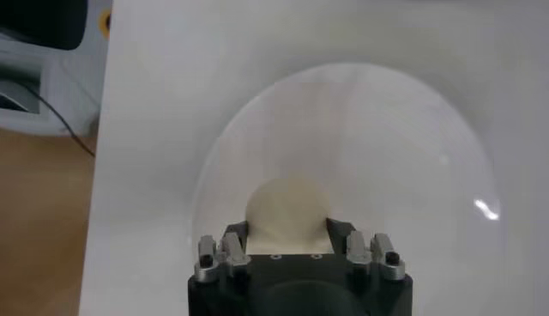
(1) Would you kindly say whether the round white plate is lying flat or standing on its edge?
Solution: Lying flat
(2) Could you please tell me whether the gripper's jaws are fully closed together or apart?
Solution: Apart, partly open
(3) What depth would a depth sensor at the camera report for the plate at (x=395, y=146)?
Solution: 28.4 cm
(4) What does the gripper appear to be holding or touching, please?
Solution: A pale, rounded, cream-coloured object
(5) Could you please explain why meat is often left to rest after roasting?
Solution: Resting lets the juices settle so that less is lost when the meat is cut.
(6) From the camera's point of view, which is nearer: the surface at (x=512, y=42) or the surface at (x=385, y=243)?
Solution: the surface at (x=385, y=243)
